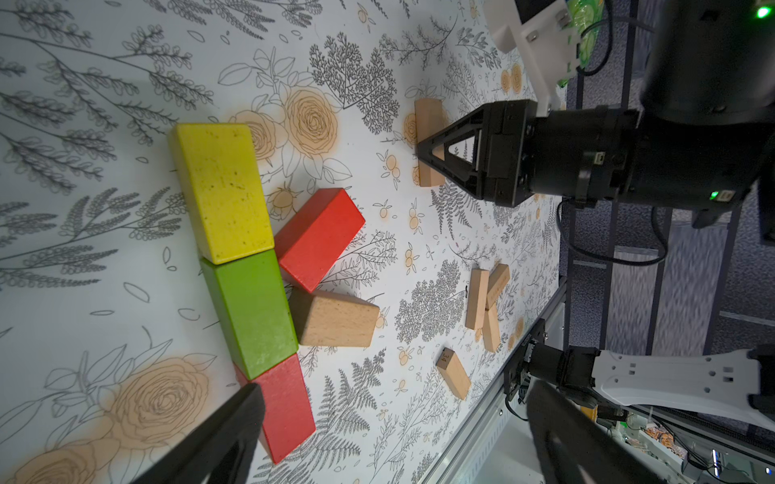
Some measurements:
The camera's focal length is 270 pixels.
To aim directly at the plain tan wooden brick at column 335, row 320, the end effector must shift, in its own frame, down.
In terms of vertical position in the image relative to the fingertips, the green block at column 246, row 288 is further up.
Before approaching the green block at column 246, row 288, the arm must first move 0.07 meters to the left and 0.01 meters up.
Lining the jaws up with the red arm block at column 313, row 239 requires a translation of 0.05 meters to the left and 0.02 meters up.
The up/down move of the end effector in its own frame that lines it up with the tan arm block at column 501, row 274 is 0.14 meters down.
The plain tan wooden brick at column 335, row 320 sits 0.09 meters from the gripper's fingertips.
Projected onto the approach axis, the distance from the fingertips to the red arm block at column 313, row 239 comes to 0.08 meters.
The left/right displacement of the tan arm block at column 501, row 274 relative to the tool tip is 0.16 meters to the right.
